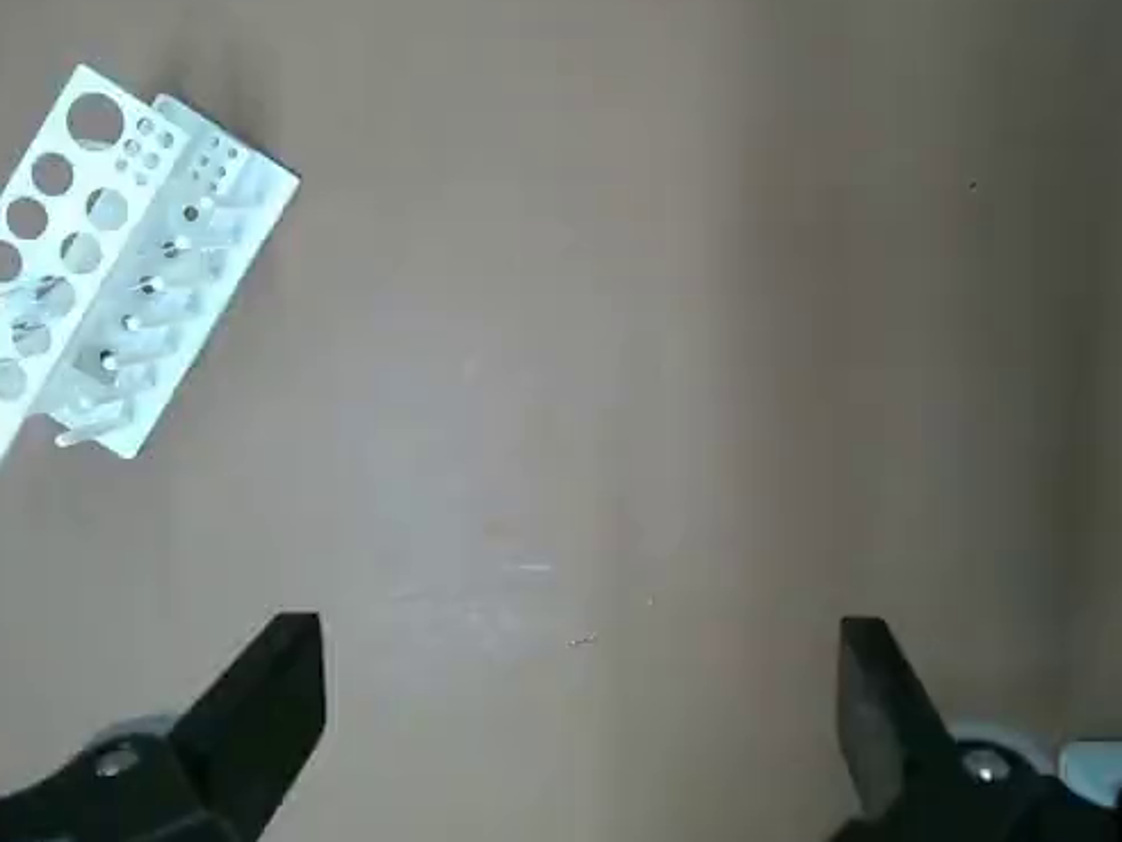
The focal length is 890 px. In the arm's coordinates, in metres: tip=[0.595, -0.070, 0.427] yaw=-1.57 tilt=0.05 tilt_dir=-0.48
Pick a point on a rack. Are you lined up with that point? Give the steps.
Rack: at (94, 297)
Where the gripper would land: (616, 367)
Offset right in the picture ~ -0.284 m
Offset up in the picture ~ 0.049 m
Picture right, in the arm's axes = (cos(yaw), sin(yaw)) = (cos(-1.57), sin(-1.57)) = (0.001, -1.000)
Picture up, in the arm's axes = (-sin(yaw), cos(yaw)) = (1.000, 0.001)
Move = offset right * picture right + offset up * picture up = -0.284 * (0.001, -1.000) + 0.049 * (1.000, 0.001) = (0.049, 0.284) m
New position = tip + move = (0.595, -0.070) + (0.049, 0.284) = (0.644, 0.214) m
Distance to move = sqrt(0.049**2 + 0.284**2) = 0.288 m
Lined up (within 0.02 m)? 0.288 >= 0.02, so no
